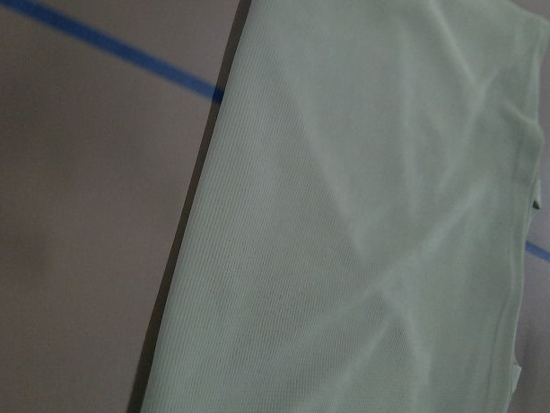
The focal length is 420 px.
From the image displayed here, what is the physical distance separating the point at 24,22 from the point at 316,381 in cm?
26.7

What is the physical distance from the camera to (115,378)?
0.732ft

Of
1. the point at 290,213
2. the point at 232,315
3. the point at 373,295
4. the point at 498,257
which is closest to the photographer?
the point at 232,315

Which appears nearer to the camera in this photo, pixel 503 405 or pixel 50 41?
pixel 50 41

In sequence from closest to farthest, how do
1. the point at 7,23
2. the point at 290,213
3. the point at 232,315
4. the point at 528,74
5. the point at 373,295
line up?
1. the point at 7,23
2. the point at 232,315
3. the point at 290,213
4. the point at 373,295
5. the point at 528,74

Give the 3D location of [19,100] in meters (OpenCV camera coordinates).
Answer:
(-0.123, -0.051, 0.202)

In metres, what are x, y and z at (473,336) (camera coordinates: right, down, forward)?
(0.174, 0.114, 0.364)

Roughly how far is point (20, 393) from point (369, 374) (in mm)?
221

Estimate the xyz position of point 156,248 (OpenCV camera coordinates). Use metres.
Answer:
(-0.066, 0.023, 0.234)

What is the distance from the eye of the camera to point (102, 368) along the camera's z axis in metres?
0.220

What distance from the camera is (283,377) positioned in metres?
0.268

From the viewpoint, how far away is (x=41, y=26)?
8.16 inches

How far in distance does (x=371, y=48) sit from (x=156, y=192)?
7.75 inches

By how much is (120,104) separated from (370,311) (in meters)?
0.217

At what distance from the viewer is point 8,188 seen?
0.654 ft

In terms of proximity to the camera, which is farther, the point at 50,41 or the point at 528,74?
the point at 528,74

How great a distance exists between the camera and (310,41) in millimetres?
290

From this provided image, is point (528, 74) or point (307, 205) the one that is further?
point (528, 74)

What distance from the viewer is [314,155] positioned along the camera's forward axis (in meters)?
0.287

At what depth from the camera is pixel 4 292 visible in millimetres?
199

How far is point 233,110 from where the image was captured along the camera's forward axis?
0.256 metres

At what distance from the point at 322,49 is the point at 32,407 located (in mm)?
274

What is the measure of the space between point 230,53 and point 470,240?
0.258 metres
